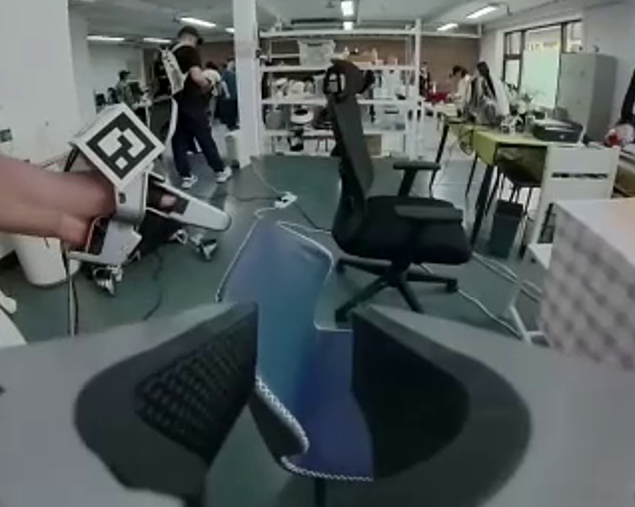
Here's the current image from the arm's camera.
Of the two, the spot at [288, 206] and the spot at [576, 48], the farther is the spot at [576, 48].
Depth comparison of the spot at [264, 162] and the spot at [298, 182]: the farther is the spot at [264, 162].
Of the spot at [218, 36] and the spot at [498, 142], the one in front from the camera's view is the spot at [498, 142].
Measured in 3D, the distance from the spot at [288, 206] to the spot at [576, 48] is 5.63 m.
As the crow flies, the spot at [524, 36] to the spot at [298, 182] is 5.77 m.
